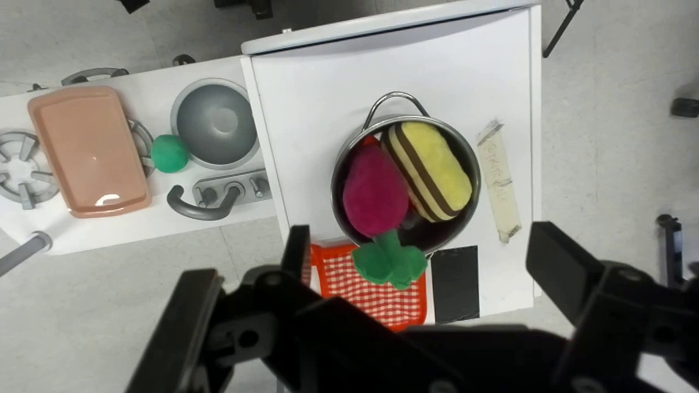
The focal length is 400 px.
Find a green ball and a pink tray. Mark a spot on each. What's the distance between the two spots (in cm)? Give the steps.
Green ball: at (169, 153), depth ≈ 68.4 cm
Pink tray: at (93, 153), depth ≈ 69.6 cm
Difference across the image ≈ 13.7 cm
Depth difference = 69.6 - 68.4 = 1.2 cm
Distance = sqrt(difference across the image^2 + depth difference^2) = sqrt(13.7^2 + 1.2^2) = 13.8 cm
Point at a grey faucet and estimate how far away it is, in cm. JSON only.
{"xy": [203, 211], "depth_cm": 60.5}
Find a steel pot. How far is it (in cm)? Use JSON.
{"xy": [431, 234], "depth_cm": 33.8}
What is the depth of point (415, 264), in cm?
31.0
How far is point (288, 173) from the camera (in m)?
0.367
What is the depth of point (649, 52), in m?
1.143
